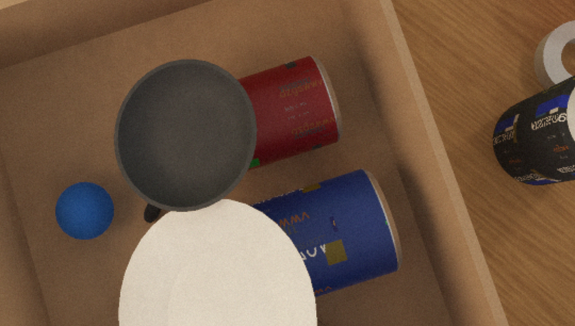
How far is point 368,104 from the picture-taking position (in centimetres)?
58.2

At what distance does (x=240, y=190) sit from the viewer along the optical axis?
572 mm

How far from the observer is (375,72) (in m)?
0.546

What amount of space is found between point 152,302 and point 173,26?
21.7 cm

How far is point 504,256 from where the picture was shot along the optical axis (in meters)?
0.579

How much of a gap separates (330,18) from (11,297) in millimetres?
314

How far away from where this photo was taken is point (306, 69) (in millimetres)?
522

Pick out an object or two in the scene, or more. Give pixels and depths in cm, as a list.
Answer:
- plate [217, 309]: 48.1 cm

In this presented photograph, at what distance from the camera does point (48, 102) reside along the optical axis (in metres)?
0.571

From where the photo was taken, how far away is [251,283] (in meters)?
0.472

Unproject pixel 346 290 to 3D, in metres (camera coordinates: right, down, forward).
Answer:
(0.044, 0.095, 0.569)

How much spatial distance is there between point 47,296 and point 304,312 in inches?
8.83

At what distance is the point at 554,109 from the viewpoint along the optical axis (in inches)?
18.38

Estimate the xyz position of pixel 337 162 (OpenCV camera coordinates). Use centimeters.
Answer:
(3.8, 0.0, 57.7)
